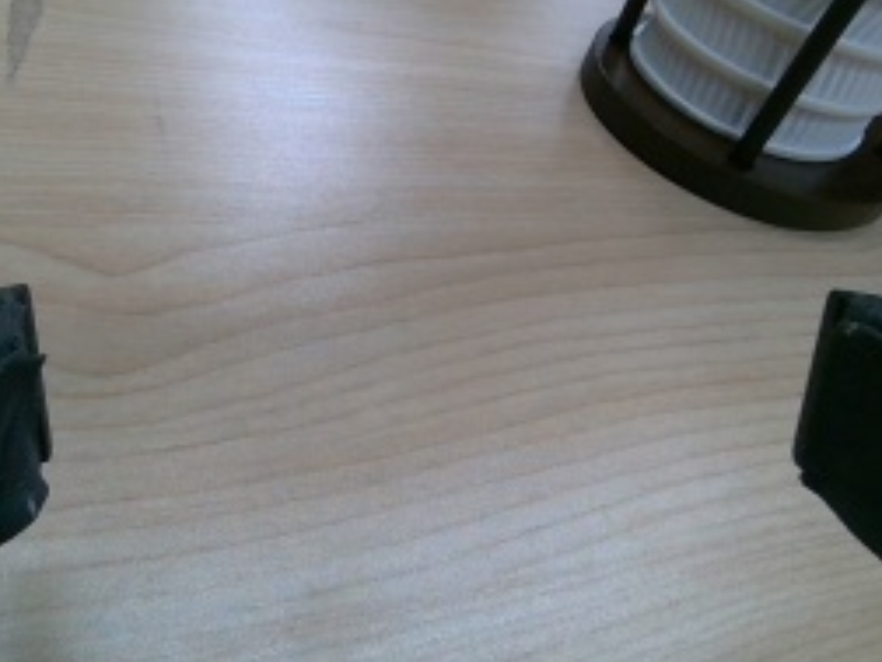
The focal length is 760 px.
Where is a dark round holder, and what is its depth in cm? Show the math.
Position in the image: (799, 194)
Opposite edges: (581, 76), (880, 212)
Apparent size = sqrt((880 - 581)^2 + (212 - 76)^2) = 328 px
Actual size: about 9.7 cm
Distance = focal length * actual size / apparent size = 760 * 9.7 / 328 = 22.5 cm
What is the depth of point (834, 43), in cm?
19.8
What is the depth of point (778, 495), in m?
0.151
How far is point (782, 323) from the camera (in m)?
0.189
